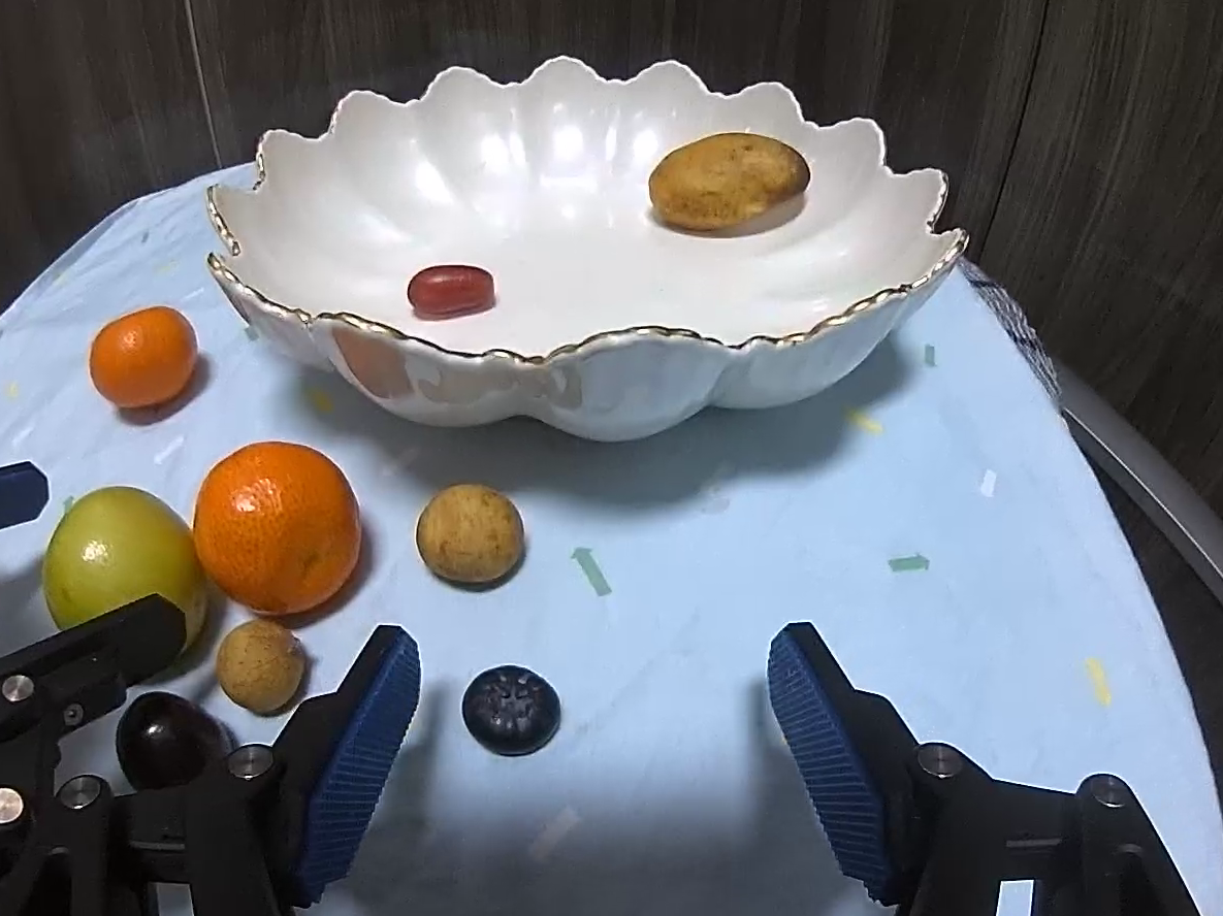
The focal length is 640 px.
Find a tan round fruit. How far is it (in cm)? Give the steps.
Position in the image: (471, 534)
Endpoints: (416, 533), (523, 533)
Span in the image = 523 − 416 = 107 px
Real span ≈ 2.8 cm
Depth = focal length × real span ÷ span in the image = 640 × 2.8 ÷ 107 = 16.7 cm
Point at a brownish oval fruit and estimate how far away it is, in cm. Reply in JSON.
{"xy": [723, 181], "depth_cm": 26.4}
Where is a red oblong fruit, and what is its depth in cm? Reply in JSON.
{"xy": [442, 292], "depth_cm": 22.8}
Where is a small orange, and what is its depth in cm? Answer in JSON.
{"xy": [276, 511], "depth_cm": 13.5}
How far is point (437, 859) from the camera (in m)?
0.11
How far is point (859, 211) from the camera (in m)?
0.25
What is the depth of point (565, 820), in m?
0.12
